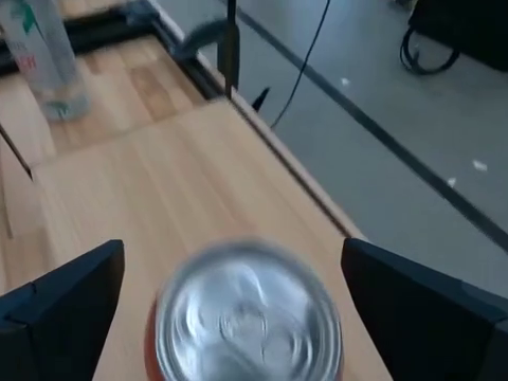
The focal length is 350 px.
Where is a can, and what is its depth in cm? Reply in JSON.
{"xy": [246, 322], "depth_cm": 10.4}
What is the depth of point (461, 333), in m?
0.064
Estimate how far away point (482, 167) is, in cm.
144.8
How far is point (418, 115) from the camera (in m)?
1.641
